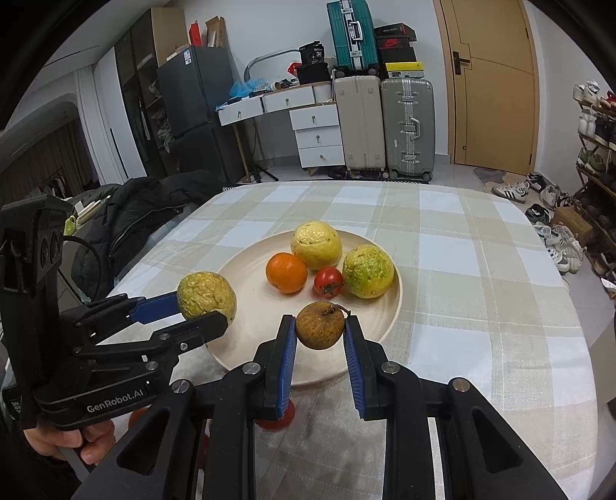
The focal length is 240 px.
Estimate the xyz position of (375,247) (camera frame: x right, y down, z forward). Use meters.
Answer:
(0.051, -0.016, 0.208)

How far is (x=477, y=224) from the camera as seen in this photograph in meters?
0.29

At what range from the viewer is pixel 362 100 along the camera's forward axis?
124.2 cm

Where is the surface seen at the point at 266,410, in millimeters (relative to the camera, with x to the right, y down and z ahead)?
(-16, 44, 62)

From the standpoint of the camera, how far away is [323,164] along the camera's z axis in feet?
5.43

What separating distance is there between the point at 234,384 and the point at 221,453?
1.10 inches

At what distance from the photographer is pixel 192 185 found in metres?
0.79

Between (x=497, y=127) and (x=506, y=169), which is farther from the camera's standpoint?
(x=506, y=169)

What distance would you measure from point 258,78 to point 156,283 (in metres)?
2.18

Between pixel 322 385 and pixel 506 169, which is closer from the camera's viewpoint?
pixel 322 385

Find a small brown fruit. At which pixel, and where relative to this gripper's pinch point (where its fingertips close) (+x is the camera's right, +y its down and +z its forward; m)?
[320, 325], offset (-0.001, -0.009, -0.021)

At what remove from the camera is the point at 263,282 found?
26.3cm

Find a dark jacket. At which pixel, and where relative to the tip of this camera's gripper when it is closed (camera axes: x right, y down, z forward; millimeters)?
[131,215], offset (-593, -195, 430)

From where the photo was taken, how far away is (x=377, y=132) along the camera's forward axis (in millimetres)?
1373

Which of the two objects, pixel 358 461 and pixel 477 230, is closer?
pixel 358 461

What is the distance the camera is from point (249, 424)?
2.11 inches

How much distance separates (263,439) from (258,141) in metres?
2.37

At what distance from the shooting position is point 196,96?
1.40 m

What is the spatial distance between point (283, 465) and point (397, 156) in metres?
1.67
